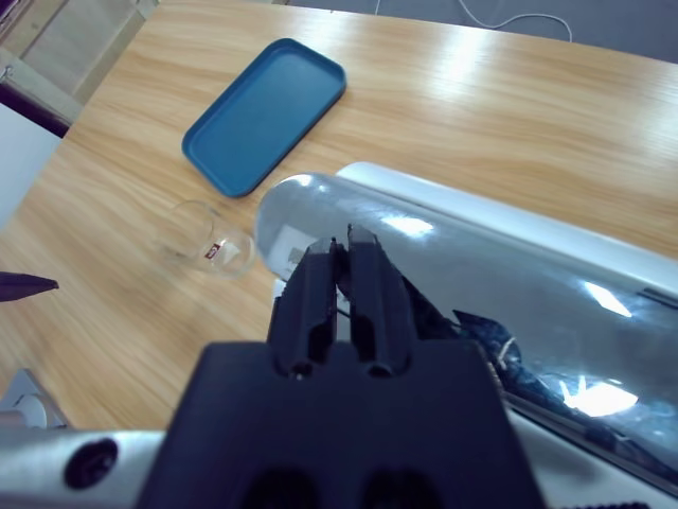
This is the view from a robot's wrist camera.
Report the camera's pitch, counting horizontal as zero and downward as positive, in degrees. 65
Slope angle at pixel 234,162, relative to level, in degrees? 1
